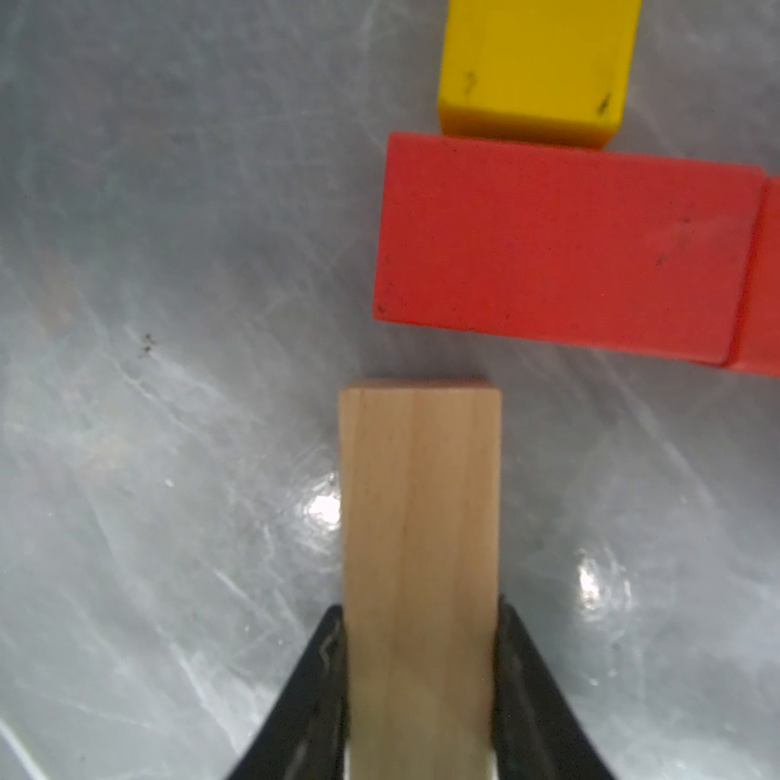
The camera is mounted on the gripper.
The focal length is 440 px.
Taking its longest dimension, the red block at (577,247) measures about 59mm.
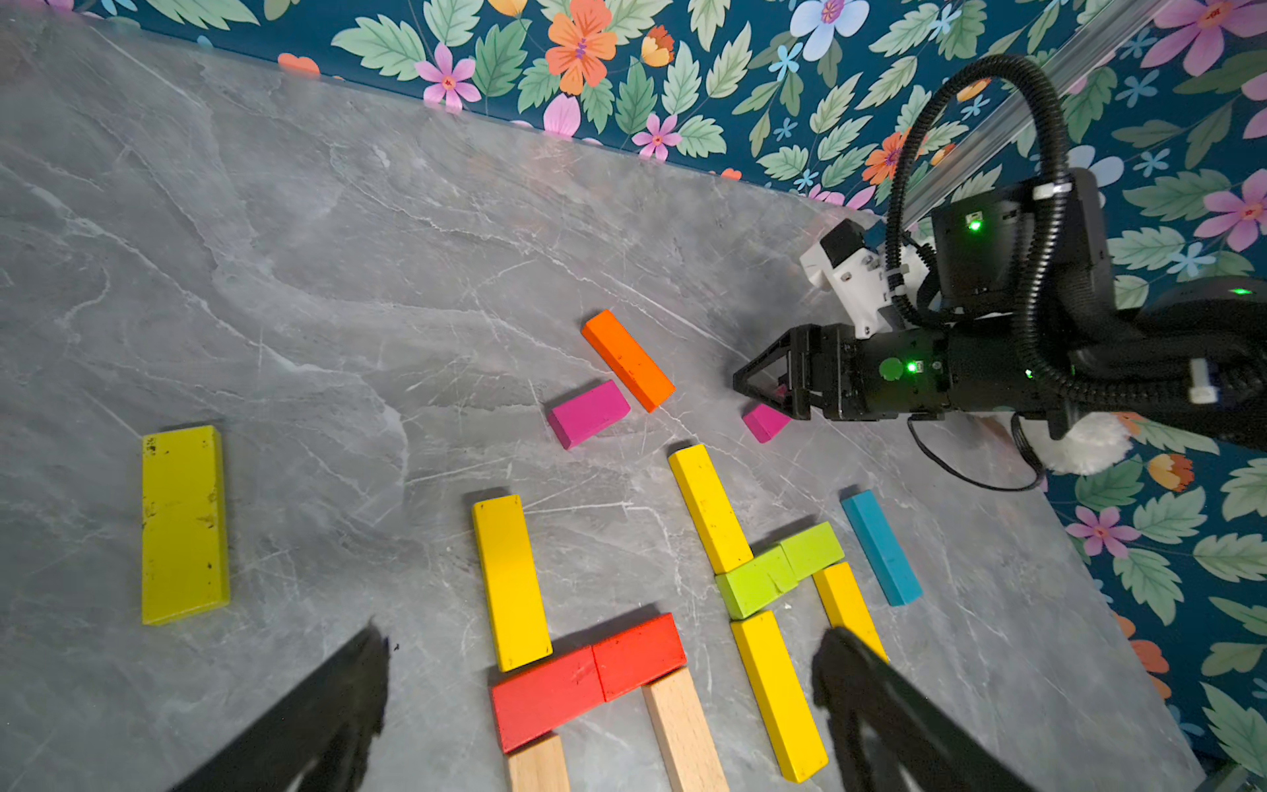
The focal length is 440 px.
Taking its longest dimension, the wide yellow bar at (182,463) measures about 89mm.
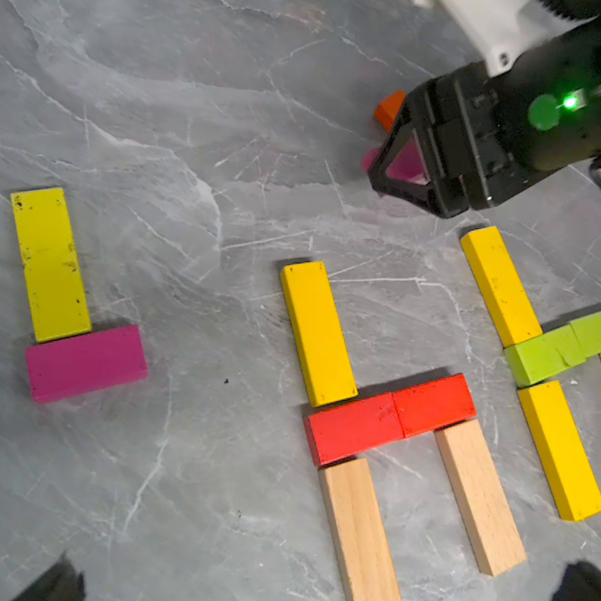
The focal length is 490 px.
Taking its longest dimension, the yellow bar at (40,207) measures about 88mm.
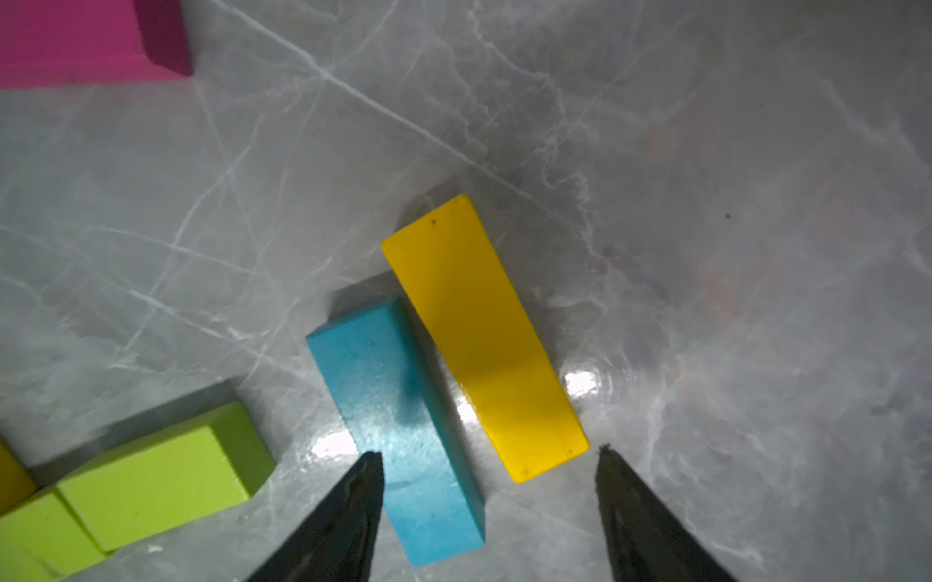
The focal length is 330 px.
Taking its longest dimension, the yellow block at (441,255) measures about 90mm.
